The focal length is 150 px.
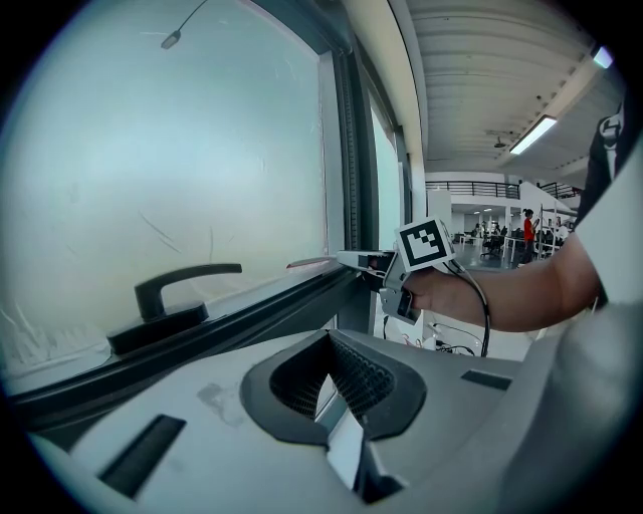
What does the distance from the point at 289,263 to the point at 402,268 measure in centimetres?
21.7

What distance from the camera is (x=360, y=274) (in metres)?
0.424

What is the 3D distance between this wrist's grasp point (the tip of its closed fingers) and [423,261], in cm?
15.0

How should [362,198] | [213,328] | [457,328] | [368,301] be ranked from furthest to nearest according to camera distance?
[457,328] > [368,301] > [362,198] > [213,328]

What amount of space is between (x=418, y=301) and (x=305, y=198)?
1.023ft

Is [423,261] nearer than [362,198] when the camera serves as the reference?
Yes

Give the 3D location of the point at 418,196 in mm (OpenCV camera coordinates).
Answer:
(1707, -1095, 2391)

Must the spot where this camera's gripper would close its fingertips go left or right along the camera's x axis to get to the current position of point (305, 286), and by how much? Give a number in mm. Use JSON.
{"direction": "left", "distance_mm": 41}

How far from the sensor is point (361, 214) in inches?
15.61

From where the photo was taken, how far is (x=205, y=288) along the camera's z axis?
0.169 meters

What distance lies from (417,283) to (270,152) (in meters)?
0.341

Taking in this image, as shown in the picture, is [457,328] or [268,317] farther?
[457,328]

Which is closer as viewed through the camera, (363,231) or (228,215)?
(228,215)

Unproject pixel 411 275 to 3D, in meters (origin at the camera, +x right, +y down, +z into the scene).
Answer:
(0.130, 0.028, 0.208)

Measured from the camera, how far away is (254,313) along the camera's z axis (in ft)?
0.602

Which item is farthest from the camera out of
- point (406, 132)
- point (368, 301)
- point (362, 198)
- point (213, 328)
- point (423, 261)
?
point (406, 132)

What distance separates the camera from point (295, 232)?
12.79 inches

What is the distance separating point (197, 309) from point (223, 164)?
0.662 feet

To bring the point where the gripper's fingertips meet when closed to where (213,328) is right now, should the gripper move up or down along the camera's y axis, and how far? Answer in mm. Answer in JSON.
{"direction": "down", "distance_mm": 30}

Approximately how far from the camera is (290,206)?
1.001 ft

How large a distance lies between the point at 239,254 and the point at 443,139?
10.923 feet

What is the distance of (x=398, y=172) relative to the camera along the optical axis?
1.657 m

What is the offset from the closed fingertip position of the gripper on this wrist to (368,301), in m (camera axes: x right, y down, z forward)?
(0.129, 0.087, 0.341)

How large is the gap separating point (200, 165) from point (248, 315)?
8.39 inches

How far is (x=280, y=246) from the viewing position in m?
0.292

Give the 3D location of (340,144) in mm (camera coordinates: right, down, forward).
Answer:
(43, -300, 349)

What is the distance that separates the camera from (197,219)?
163mm
